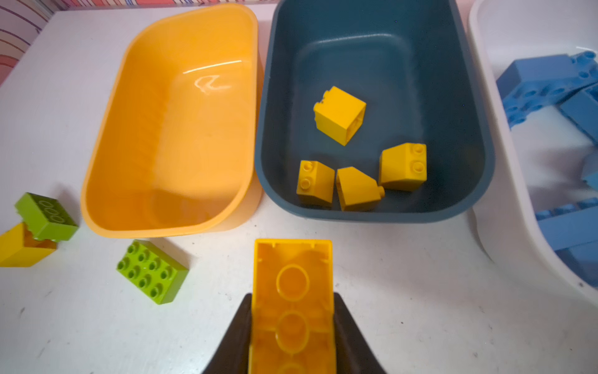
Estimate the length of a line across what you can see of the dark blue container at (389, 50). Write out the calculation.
Actual size: about 16.4 cm
Opposite edges: (260, 111), (484, 111)
Size in the image = 484 - 260 = 224 px
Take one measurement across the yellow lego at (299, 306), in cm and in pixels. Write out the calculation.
Actual size: about 3.1 cm
Opposite edges: (252, 306), (333, 306)
Size in the image = 333 - 252 = 81 px
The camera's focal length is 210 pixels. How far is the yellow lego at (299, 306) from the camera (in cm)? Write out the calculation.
Distance = focal length * actual size / size in the image = 210 * 3.1 / 81 = 8.0 cm
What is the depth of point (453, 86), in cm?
17.2
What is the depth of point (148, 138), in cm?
25.8
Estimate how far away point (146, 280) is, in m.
0.198
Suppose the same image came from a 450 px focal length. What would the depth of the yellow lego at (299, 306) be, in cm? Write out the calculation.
Distance = focal length * actual size / size in the image = 450 * 3.1 / 81 = 17.2 cm
